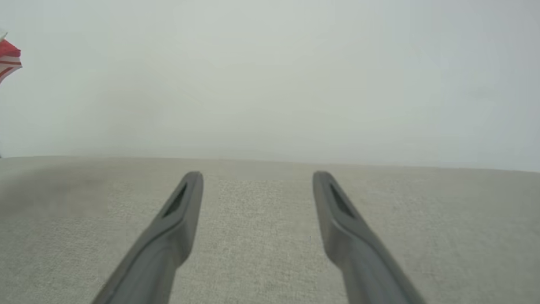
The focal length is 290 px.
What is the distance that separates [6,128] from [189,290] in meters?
0.813

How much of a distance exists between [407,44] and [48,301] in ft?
1.952

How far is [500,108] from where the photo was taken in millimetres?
516

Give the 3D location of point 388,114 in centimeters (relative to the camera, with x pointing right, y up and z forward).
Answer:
(22.3, 7.1, 54.9)

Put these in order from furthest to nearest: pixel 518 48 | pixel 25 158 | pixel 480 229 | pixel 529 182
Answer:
pixel 25 158 > pixel 518 48 > pixel 529 182 > pixel 480 229

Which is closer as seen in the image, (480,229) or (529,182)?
(480,229)

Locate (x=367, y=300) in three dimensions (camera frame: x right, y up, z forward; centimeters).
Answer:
(2.2, -3.4, 6.4)

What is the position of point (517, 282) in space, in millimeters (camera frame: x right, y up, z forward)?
(212, -112, 239)

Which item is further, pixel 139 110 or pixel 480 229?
pixel 139 110

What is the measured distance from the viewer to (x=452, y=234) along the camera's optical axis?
0.291 meters

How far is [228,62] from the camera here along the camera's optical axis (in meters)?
0.547

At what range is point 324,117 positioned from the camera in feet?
1.865

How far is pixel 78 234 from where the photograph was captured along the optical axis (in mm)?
305

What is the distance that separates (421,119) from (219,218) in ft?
1.412

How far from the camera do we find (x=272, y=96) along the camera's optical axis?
0.564 m

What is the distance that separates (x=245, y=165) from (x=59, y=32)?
49.6 centimetres

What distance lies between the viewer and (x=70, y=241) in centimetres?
29.6

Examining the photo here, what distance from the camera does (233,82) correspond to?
0.563 metres

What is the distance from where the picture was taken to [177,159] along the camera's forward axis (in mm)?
495

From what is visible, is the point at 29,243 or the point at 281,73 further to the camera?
the point at 281,73

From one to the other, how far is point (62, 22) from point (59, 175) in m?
0.337

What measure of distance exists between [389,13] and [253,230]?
41.8cm

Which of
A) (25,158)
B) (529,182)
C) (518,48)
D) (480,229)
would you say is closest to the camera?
(480,229)
